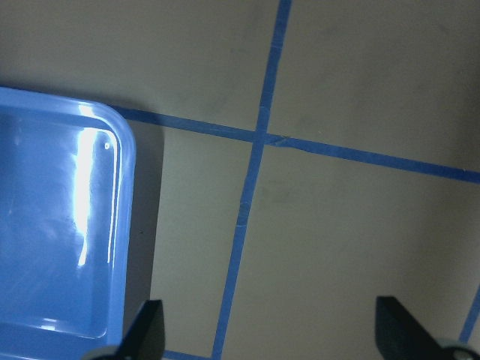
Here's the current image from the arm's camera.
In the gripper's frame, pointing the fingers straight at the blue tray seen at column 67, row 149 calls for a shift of 7 inches left and 3 inches up.
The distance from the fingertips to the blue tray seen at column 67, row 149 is 10 inches.
